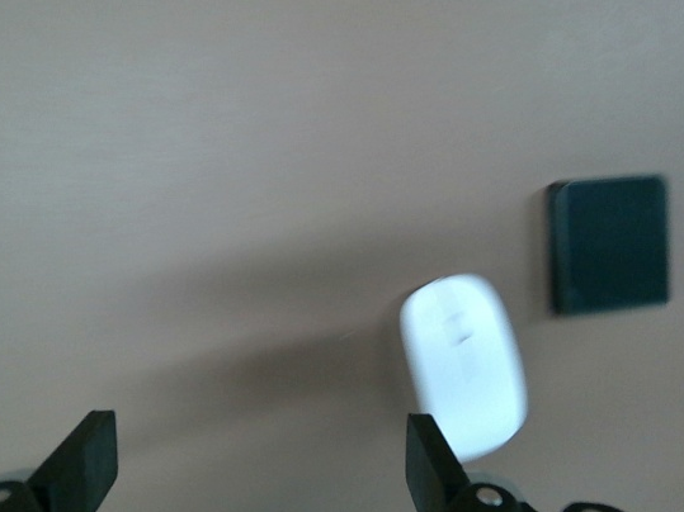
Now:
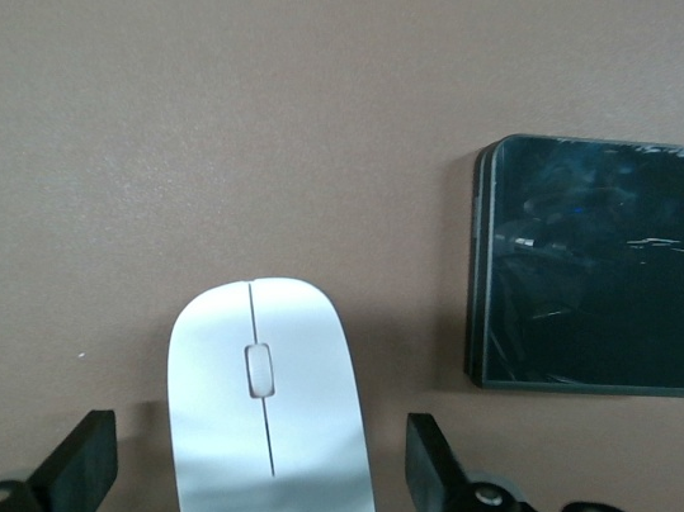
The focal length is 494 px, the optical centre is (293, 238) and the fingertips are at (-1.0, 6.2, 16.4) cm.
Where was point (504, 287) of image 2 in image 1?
[575, 263]
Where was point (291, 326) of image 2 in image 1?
[475, 301]
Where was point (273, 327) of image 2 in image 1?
[466, 303]
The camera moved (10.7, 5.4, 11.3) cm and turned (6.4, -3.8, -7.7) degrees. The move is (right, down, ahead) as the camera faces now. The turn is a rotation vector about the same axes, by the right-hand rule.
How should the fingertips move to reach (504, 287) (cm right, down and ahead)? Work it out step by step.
Match in image 1: (575, 263)
Lens distortion: small
Corrected for the turn = (575, 263) rotated by (-6.4, 3.8, 7.7) degrees = (615, 363)
Disparity in x = 615 - 504 = 111 px
Pixels from centre = 615 - 293 = 322 px
Depth = (focal length · move right - pixels from centre · move ahead) / disparity = (494 · 10.7 - 322 · 11.3) / 111 = (5285.8 - 3638.6) / 111 = 1647.2 / 111 = 14.8 cm
Right of the camera = (x - centre x) · depth / focal length = (504 - 293) · 14.8 / 494 = 6.3 cm
Down from the camera = (y - centre y) · depth / focal length = (287 - 238) · 14.8 / 494 = 1.5 cm
From the fingertips = (right, down, depth) - fingertips = (6.3, 1.5, 14.8) - (-1.0, 6.2, 16.4) = (7.3, -4.7, -1.6) cm
Between the fingers? no
